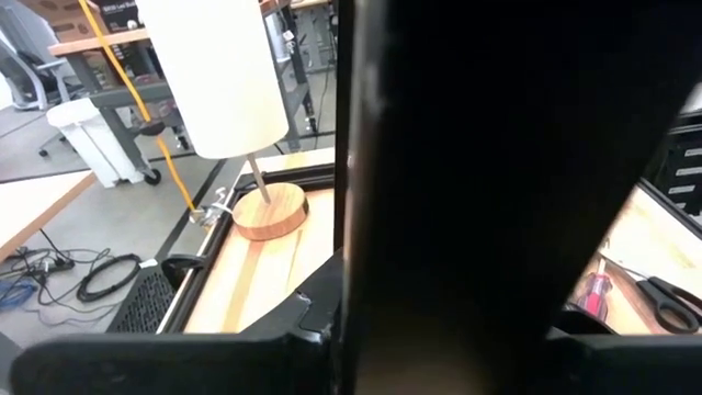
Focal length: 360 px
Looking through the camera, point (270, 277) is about 58.4 cm away.
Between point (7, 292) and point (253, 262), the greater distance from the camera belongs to point (7, 292).
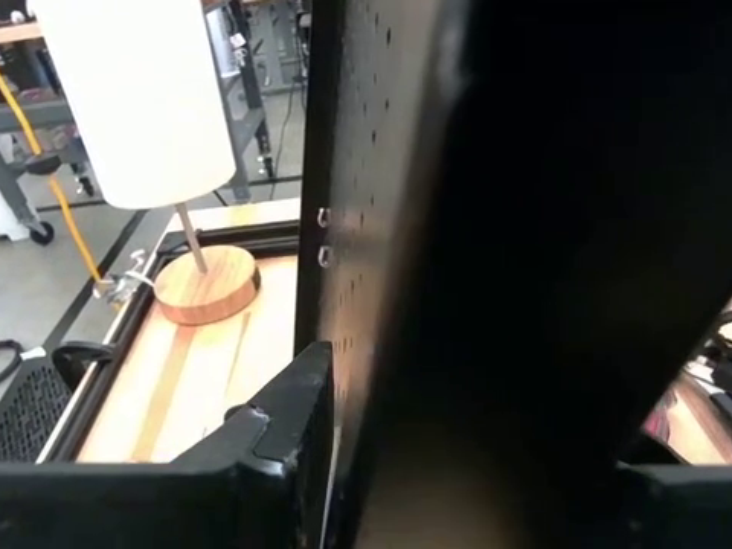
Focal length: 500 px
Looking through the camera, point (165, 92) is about 49.1 cm away.
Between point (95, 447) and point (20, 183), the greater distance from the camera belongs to point (20, 183).
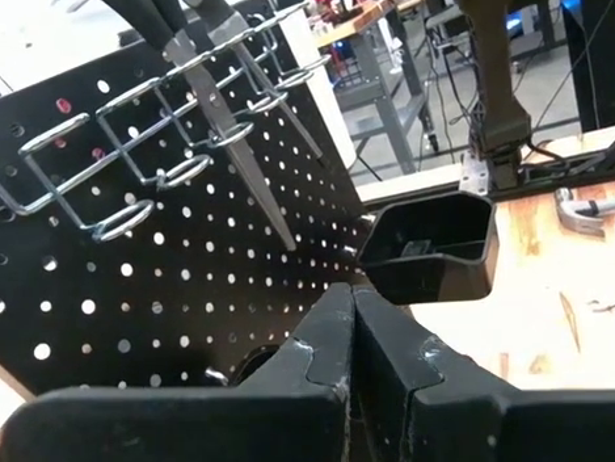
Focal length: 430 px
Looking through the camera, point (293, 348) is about 7.0 cm away.
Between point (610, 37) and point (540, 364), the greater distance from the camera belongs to point (610, 37).
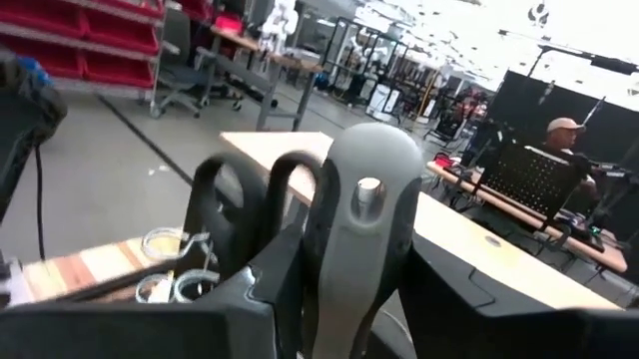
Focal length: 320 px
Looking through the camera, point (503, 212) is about 202.7 cm away.
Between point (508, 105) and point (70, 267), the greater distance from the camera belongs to point (508, 105).
